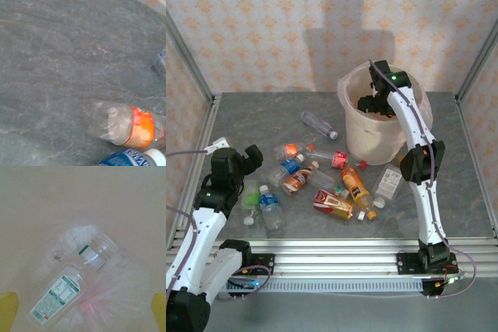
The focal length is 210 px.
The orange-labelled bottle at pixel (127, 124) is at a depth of 12 inches.
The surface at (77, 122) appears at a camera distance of 13 inches.
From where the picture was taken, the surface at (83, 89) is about 14 inches away.
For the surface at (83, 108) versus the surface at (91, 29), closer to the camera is the surface at (83, 108).
